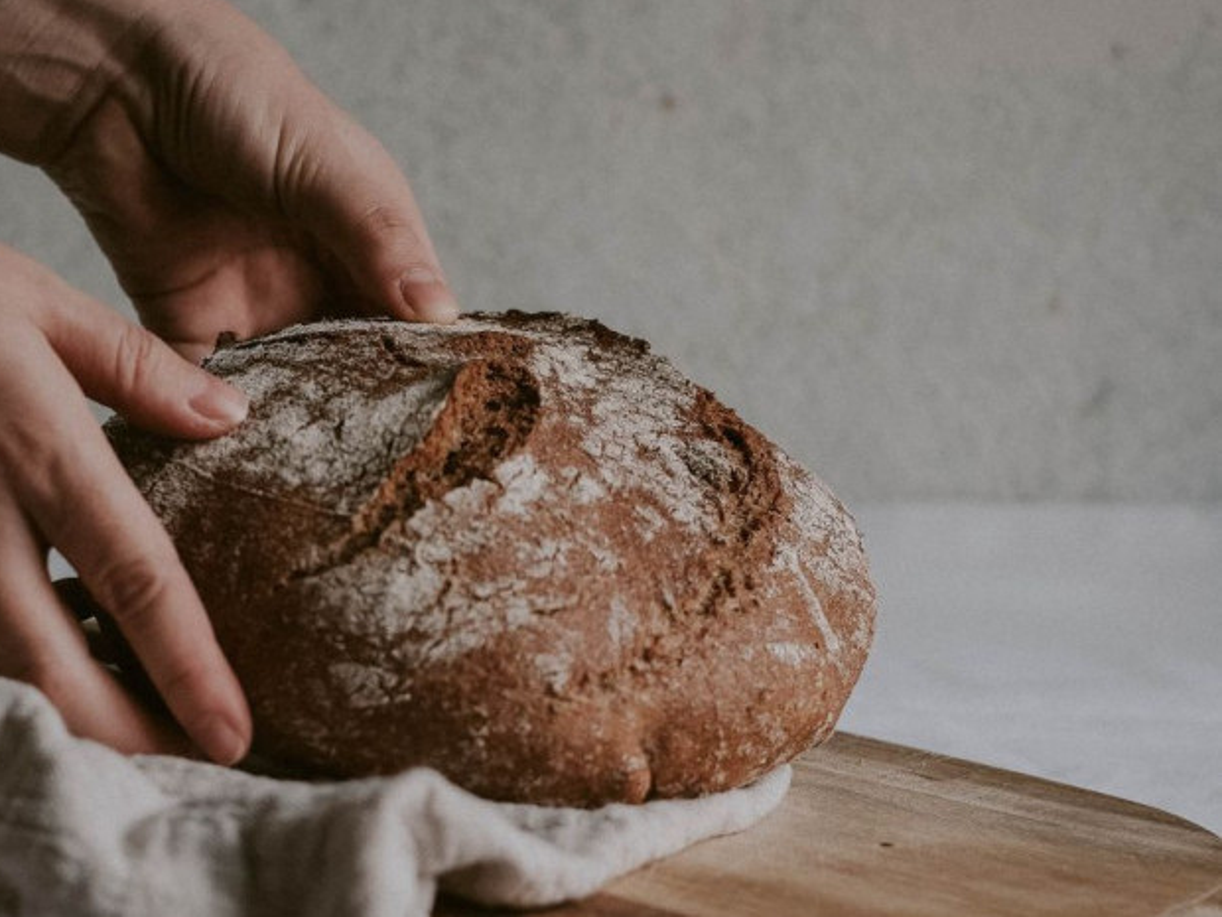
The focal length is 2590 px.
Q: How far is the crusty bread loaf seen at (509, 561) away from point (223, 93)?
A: 0.202 metres
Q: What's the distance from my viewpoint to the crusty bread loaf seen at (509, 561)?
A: 0.586 metres
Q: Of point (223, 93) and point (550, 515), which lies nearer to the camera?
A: point (550, 515)
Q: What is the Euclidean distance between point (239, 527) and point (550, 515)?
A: 0.072 metres
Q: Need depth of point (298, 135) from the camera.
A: 0.718 metres
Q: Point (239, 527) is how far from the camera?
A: 0.599 metres
